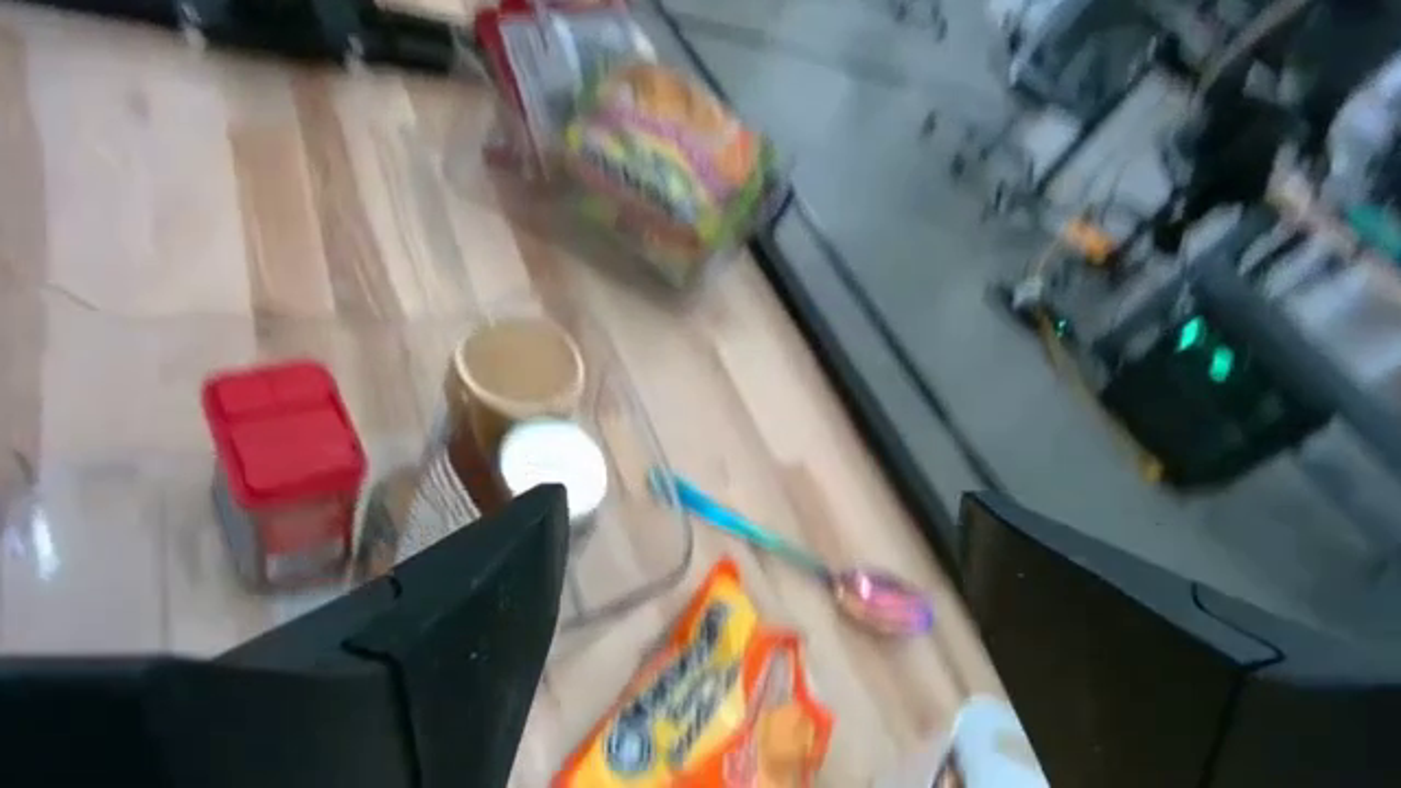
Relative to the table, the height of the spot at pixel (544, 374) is 11.5 centimeters.
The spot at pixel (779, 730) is 3.9 centimeters above the table.
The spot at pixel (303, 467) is 8.8 centimeters above the table.
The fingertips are 27.4 centimeters off the table.
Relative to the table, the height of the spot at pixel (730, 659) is 4.3 centimeters.
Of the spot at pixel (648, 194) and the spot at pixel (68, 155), the spot at pixel (68, 155) is lower.
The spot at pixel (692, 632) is 2.8 centimeters above the table.
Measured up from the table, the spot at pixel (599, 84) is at 10.9 centimeters.
